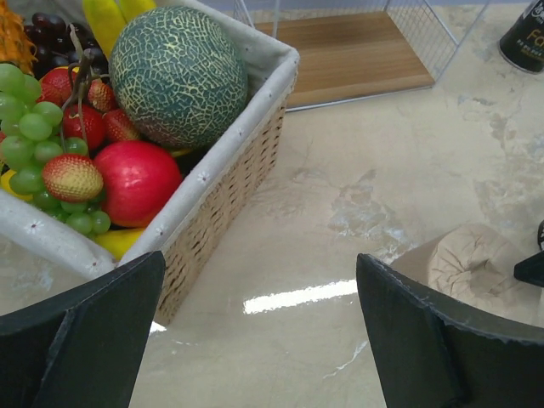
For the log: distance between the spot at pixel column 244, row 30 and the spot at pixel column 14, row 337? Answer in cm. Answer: 30.7
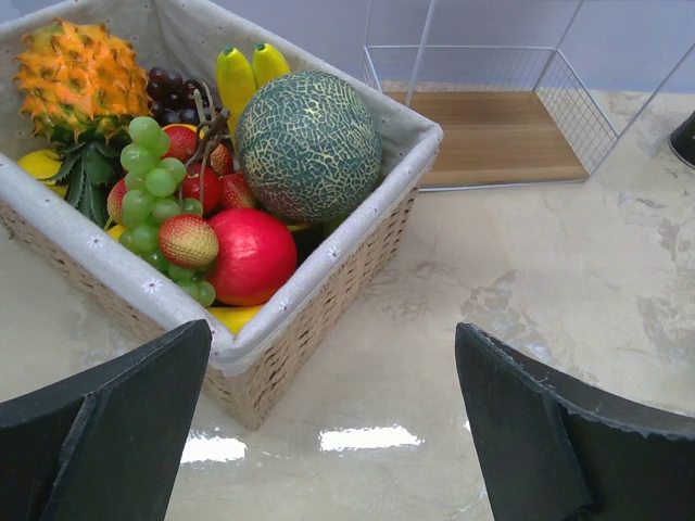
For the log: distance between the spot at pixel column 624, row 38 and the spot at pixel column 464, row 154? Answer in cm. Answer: 36.5
